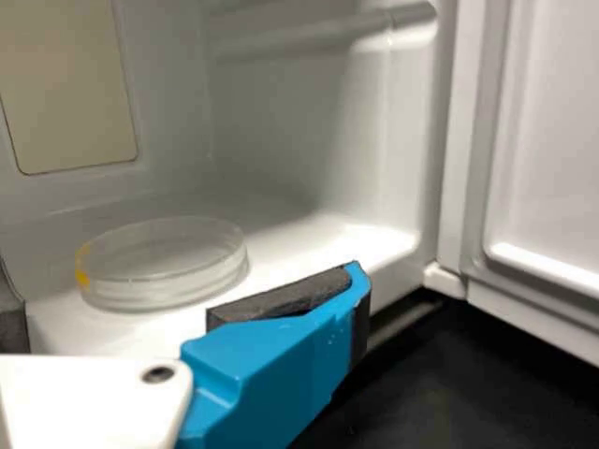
range to the dish at (159, 257) (mm): 263
pixel (204, 141) range from camera (mm): 461
3D distance between pixel (450, 371) and the dish at (159, 257) (mm): 190
viewer distance to pixel (465, 350) (mm): 271
nearer item, pixel (116, 124) vs pixel (450, 371): pixel (450, 371)
pixel (136, 103) z distance from camera (mm): 413
camera range to pixel (144, 31) (mm): 401
pixel (533, 318) camera range (mm): 224
